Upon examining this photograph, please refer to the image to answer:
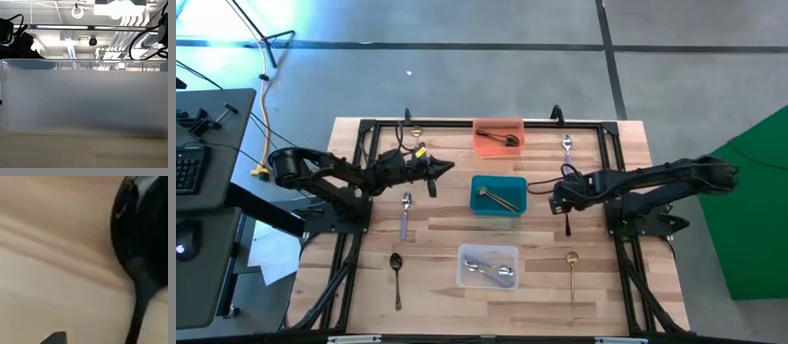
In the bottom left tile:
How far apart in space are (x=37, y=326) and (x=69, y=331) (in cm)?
1.4

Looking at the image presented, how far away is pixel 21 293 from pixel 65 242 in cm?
2.8

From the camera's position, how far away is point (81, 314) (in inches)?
5.54

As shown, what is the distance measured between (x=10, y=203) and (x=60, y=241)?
2.4cm

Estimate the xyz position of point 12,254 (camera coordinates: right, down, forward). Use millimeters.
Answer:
(-28, -2, 142)

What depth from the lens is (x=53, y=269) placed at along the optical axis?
0.461 feet

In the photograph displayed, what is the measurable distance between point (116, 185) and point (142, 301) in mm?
46

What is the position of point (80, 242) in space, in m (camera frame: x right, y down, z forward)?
(-0.001, -0.007, 0.139)

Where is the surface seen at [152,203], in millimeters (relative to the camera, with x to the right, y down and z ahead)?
(24, -20, 124)

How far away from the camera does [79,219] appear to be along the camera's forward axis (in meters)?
0.14

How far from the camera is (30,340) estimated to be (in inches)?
5.65

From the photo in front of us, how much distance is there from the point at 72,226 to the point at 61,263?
15 mm

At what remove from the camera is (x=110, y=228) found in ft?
0.42

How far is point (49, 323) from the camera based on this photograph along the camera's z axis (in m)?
0.14

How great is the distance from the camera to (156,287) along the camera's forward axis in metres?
0.13

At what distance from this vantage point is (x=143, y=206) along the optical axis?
124mm

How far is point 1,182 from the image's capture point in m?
0.14

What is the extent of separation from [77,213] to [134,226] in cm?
2.5
